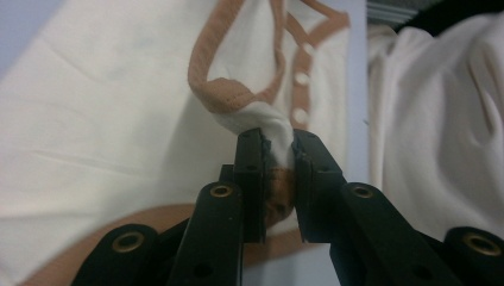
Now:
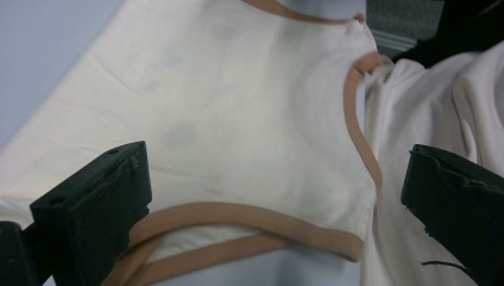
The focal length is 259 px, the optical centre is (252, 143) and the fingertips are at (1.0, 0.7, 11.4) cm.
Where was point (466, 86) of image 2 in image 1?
[487, 52]
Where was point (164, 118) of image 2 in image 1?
[133, 110]
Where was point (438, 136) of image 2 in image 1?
[453, 112]
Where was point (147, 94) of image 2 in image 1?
[113, 83]
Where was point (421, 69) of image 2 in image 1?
[428, 38]
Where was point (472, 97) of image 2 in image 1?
[495, 64]
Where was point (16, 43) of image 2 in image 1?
out of view
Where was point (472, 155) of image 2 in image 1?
[497, 133]
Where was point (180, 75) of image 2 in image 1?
[150, 58]
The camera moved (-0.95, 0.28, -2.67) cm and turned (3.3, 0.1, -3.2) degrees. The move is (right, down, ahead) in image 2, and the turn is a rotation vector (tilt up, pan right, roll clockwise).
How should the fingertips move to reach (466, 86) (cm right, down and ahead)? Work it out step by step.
Same point in image 1: (487, 52)
Lens distortion: small
Corrected for the turn = (487, 52) rotated by (-3.3, -0.1, 3.2) degrees = (486, 81)
Disparity in x = 486 − 466 = 20 px
Pixels from centre = 486 − 252 = 234 px
Depth = (focal length × move right − pixels from centre × move ahead) / disparity = (259 × (-0.95) − 234 × (-2.67)) / 20 = (-246.05 − (-624.78)) / 20 = 378.73 / 20 = 18.9 cm
Right of the camera ≈ 15.8 cm
Down from the camera ≈ -4.2 cm
Offset = (right, down, depth) − fingertips = (15.8, -4.2, 18.9) − (1.0, 0.7, 11.4) = (14.8, -4.9, 7.5) cm
Would the fingertips close on that exact spot? no
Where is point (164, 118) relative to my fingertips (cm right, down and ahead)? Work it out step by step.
Same point in image 1: (133, 110)
Lens distortion: small
Corrected for the turn = (133, 110) rotated by (-3.3, -0.1, 3.2) degrees = (135, 118)
Disparity in x = 135 − 164 = -29 px
Pixels from centre = 135 − 252 = -117 px
Depth = (focal length × move right − pixels from centre × move ahead) / disparity = (259 × (-0.95) − (-117) × (-2.67)) / (-29) = (-246.05 − 312.39) / (-29) = -558.44 / (-29) = 19.3 cm
Right of the camera = (x − centre x) × depth / focal length = (164 − 252) × 19.3 / 259 = -6.6 cm
Down from the camera = (y − centre y) × depth / focal length = (118 − 143) × 19.3 / 259 = -1.9 cm
Offset = (right, down, depth) − fingertips = (-6.6, -1.9, 19.3) − (1.0, 0.7, 11.4) = (-7.6, -2.6, 7.9) cm
Would the fingertips close on that exact spot? no
